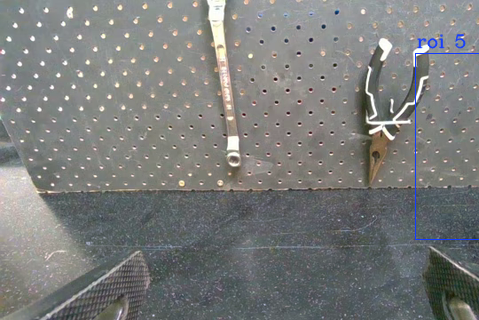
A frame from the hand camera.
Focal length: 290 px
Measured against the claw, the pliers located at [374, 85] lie right.
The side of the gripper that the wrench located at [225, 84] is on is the left.
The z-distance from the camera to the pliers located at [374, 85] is 11.7 inches.
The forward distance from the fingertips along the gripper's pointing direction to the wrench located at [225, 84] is 9.4 inches.
